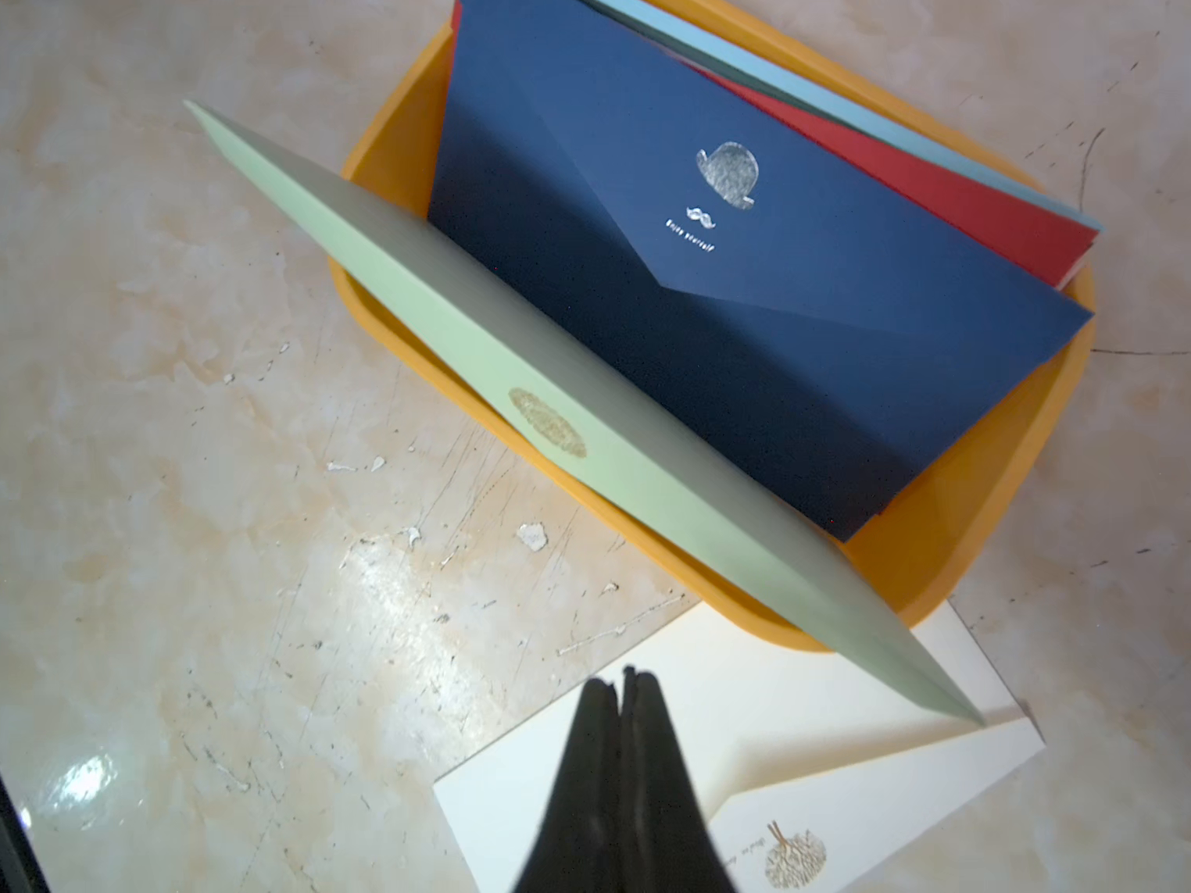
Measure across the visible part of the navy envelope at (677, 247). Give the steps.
Real size ~ 21.3 cm
Endpoints: (447, 106), (969, 427)
Size in pixels = sqrt((969 - 447)**2 + (427 - 106)**2) = 613 px
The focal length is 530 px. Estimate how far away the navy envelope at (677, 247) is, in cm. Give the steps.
Distance = focal length * real size / size in pixels = 530 * 21.3 / 613 = 18.4 cm
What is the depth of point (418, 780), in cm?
22.5
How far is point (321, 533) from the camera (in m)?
0.245
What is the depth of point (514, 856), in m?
0.217
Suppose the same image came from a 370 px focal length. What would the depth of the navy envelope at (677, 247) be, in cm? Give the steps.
Distance = focal length * real size / size in pixels = 370 * 21.3 / 613 = 12.9 cm
